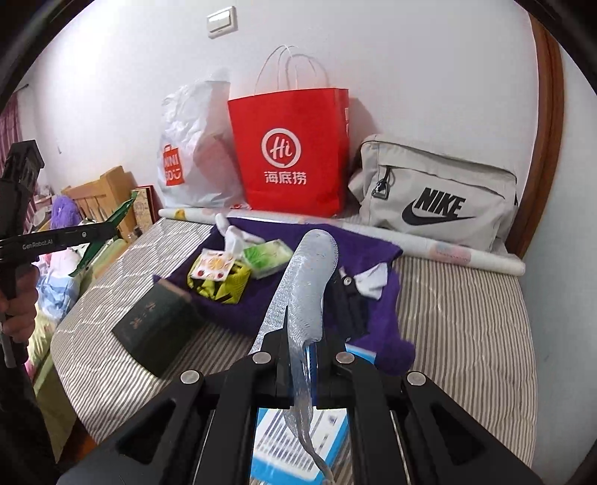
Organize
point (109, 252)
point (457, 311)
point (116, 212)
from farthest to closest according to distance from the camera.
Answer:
point (109, 252) → point (457, 311) → point (116, 212)

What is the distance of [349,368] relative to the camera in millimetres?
73

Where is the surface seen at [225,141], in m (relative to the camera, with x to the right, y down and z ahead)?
(-0.184, -0.266, 0.477)

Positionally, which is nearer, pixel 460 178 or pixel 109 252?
pixel 460 178

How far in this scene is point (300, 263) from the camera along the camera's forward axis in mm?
131

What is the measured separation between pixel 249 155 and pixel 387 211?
30.8cm

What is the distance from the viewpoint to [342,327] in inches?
11.11

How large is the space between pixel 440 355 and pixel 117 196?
1191 millimetres

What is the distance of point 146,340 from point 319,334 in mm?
245

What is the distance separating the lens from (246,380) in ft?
0.218

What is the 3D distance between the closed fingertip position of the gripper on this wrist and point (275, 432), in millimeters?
118

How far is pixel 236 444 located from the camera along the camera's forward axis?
0.134 ft

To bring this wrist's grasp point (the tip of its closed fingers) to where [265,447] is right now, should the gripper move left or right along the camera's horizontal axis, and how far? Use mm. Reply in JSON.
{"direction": "left", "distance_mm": 33}

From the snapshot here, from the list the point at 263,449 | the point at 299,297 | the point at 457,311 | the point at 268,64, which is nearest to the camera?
the point at 299,297

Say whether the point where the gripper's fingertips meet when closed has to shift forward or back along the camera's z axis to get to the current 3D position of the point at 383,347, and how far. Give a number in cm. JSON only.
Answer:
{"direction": "forward", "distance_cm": 9.5}

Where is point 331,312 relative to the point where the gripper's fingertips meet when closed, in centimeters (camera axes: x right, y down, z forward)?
(3.5, 4.0, 16.0)

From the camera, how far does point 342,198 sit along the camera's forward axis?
478mm

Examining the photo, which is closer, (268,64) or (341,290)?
(341,290)

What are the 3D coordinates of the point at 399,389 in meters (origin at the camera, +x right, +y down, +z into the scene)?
(0.034, 0.048, 0.066)

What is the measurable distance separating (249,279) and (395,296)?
0.224 meters

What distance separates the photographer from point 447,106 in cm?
34.4

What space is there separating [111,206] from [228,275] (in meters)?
0.972

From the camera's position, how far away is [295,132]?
39.2 centimetres

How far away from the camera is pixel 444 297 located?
1.026ft

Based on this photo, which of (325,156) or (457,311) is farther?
(325,156)

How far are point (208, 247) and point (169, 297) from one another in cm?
15.3

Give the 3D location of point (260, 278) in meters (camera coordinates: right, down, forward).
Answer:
(-0.068, 0.040, 0.363)
